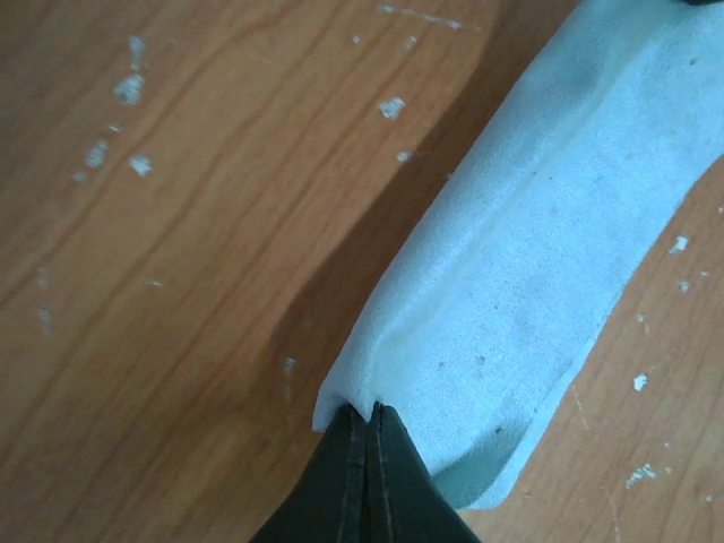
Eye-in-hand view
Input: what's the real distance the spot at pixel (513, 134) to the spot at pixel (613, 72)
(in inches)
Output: 1.4
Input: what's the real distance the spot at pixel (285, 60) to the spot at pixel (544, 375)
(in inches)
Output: 4.0
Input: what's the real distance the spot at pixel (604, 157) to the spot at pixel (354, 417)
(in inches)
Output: 3.6
